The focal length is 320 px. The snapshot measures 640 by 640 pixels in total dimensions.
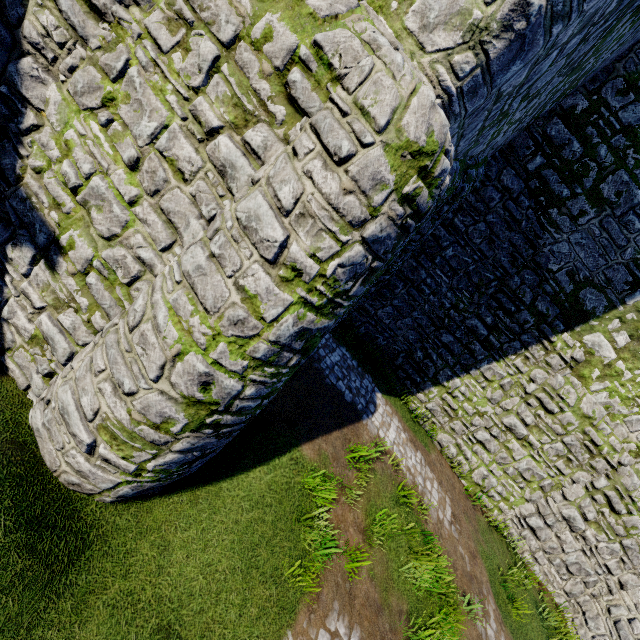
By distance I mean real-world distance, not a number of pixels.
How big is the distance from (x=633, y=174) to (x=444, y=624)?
12291mm

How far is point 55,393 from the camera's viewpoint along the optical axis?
382 cm

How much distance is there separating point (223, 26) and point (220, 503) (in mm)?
5973

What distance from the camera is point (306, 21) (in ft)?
9.47

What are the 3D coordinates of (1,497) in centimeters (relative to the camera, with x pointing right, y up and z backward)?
(-327, -182, -328)

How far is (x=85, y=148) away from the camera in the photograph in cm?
354

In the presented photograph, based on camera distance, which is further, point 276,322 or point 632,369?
point 632,369

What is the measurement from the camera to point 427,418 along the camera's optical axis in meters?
11.5

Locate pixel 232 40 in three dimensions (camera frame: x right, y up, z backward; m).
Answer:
(-0.83, 2.65, -3.04)

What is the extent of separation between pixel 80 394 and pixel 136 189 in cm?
233

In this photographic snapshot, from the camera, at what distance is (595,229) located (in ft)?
31.1

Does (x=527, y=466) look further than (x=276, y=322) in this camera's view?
Yes

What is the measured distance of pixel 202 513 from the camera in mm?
4750

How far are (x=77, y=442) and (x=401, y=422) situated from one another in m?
8.69

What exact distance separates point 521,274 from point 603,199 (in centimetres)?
285

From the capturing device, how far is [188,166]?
3305mm

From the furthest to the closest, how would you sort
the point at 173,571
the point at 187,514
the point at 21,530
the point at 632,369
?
the point at 632,369
the point at 187,514
the point at 173,571
the point at 21,530

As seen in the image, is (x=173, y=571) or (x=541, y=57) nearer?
(x=541, y=57)

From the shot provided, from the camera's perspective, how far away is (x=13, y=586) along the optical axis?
308 cm

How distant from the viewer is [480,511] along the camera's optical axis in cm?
1102

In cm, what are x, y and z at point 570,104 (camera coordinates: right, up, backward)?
(703, 605, -898)

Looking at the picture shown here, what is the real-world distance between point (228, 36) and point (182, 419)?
12.5 ft

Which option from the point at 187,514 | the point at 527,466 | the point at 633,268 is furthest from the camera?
the point at 527,466
